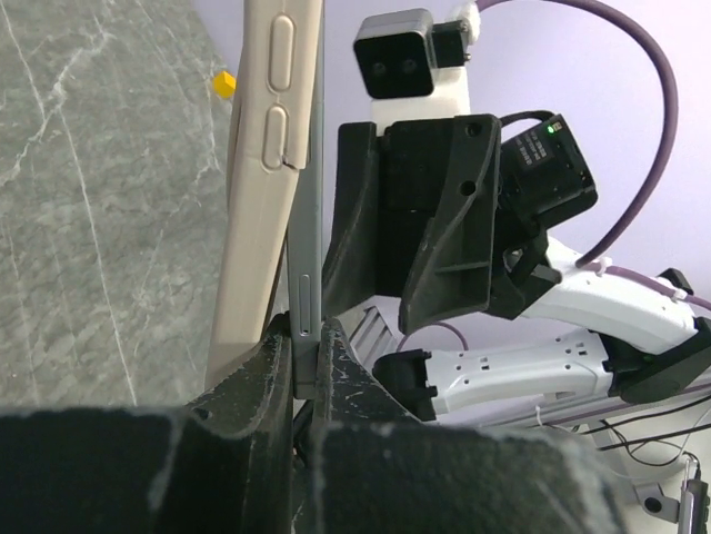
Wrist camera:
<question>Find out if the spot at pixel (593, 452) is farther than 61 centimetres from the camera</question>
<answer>yes</answer>
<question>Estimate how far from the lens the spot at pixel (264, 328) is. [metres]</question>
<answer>0.122 metres</answer>
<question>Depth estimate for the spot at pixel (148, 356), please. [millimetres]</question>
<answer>429 millimetres</answer>
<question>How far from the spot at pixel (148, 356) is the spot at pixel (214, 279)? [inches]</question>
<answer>5.5 inches</answer>
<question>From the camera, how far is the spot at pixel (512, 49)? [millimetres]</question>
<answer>685 millimetres</answer>
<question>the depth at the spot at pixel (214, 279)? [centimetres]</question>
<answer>54.9 centimetres</answer>
